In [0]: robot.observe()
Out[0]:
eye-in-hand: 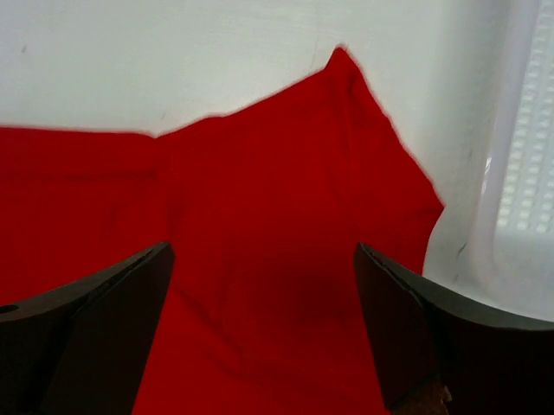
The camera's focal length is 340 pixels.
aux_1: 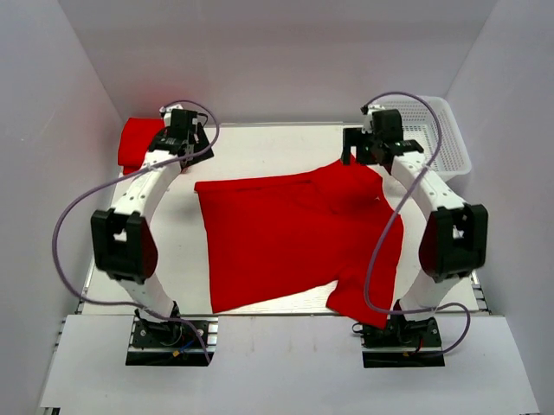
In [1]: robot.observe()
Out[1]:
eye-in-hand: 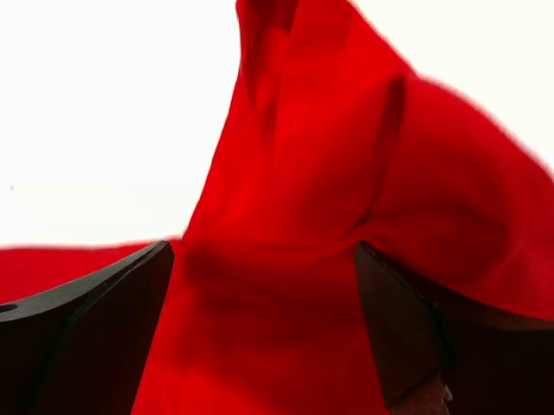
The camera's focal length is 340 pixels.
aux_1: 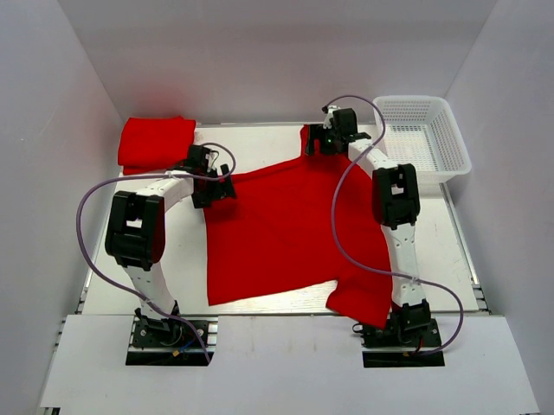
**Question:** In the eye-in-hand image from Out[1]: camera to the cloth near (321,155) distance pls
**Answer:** 13.6cm

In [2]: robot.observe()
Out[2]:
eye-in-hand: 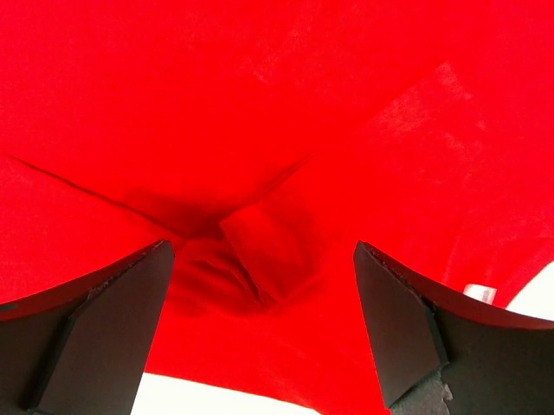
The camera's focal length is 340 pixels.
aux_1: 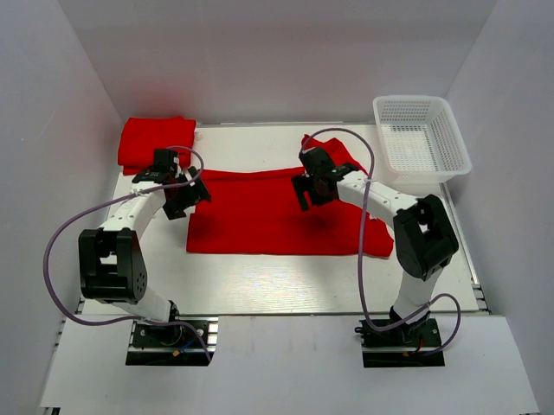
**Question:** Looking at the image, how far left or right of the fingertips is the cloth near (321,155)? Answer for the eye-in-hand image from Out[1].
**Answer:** 2.4cm right

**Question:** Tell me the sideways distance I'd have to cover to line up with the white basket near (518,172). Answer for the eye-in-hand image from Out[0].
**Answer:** 20.7cm right

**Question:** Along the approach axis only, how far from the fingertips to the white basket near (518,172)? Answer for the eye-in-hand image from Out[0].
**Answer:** 12.1cm

